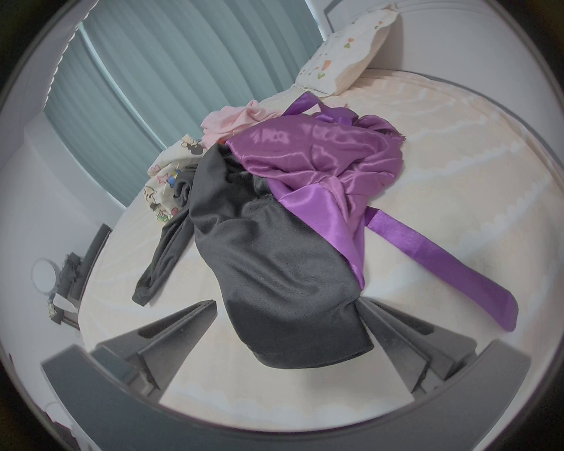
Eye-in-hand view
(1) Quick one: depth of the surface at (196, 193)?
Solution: Estimated at 15.2 centimeters.
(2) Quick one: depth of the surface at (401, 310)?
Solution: Estimated at 6.8 centimeters.
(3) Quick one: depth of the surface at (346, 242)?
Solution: Estimated at 9.0 centimeters.
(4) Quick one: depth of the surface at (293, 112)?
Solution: Estimated at 14.9 centimeters.
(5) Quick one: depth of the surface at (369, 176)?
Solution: Estimated at 10.9 centimeters.
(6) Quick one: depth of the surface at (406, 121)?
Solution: Estimated at 16.3 centimeters.
